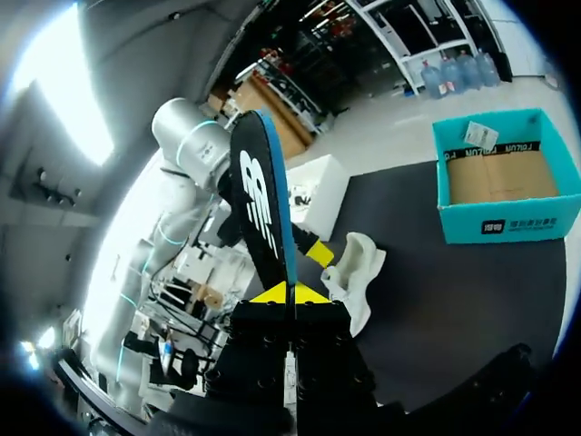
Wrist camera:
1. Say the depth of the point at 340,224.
68.0 cm
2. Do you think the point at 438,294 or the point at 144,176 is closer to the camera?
the point at 438,294
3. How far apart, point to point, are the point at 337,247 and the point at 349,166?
184.8 cm
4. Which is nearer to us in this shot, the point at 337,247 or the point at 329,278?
the point at 329,278
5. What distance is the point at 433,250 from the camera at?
37.6 cm
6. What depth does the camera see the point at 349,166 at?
225.0 cm
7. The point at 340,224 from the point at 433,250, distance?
35.3 cm
